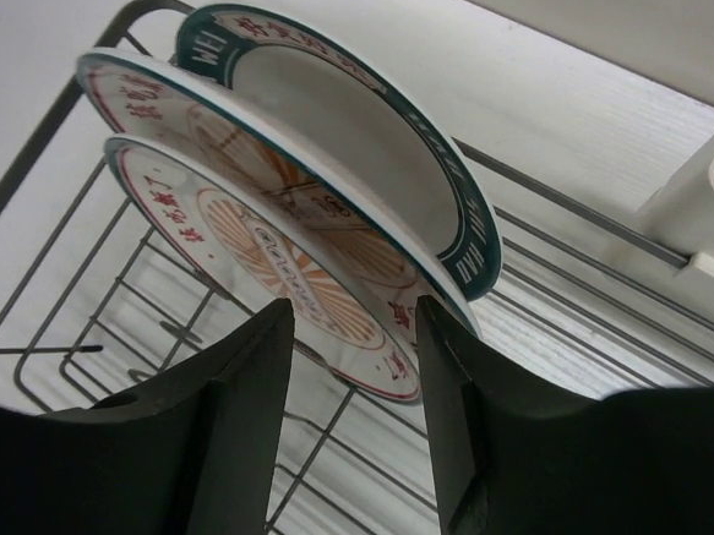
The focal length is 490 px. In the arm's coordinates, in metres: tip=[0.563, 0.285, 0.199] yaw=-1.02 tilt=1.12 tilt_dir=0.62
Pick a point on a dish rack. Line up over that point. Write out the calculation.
Dish rack: at (310, 498)
Spot straight below the gripper: (377, 322)
Gap right in the image ~ -0.056 m
Gap up in the image ~ -0.098 m
Image right, in the arm's axes = (cos(yaw), sin(yaw)) = (cos(-1.02), sin(-1.02)) = (0.523, -0.852)
Image up, in the arm's axes = (-sin(yaw), cos(yaw)) = (0.852, 0.523)
Move = gap right * image right + gap up * image up = -0.056 * (0.523, -0.852) + (-0.098) * (0.852, 0.523) = (-0.113, -0.004) m
Goal = tip + move = (0.563, 0.285) + (-0.113, -0.004) = (0.450, 0.281) m
Distance to move = sqrt((-0.113)**2 + (-0.004)**2) = 0.113 m
Lined up to begin with (within 0.02 m)? 0.113 >= 0.02, so no
